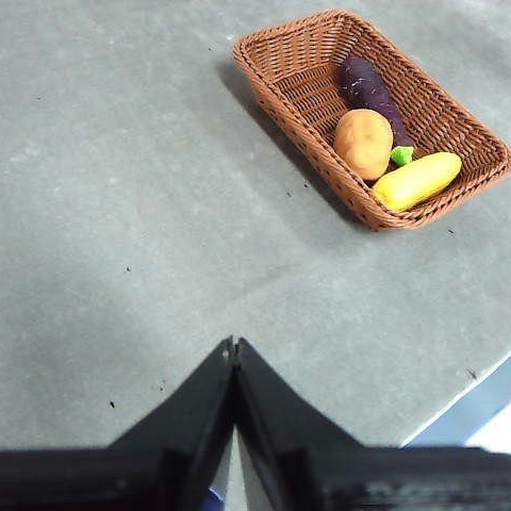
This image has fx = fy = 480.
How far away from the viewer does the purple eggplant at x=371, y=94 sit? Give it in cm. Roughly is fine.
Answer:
55cm from the camera.
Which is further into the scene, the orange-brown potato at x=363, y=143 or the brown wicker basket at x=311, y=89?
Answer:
Farther: the brown wicker basket
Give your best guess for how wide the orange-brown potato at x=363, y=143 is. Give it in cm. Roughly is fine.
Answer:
The orange-brown potato at x=363, y=143: about 6cm.
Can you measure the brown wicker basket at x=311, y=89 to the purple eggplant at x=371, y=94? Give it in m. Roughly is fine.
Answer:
Estimated: 0.08m.
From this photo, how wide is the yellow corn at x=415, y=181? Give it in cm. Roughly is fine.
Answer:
About 4cm, judging by the image.
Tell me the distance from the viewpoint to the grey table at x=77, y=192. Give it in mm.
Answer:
Maybe 478mm.
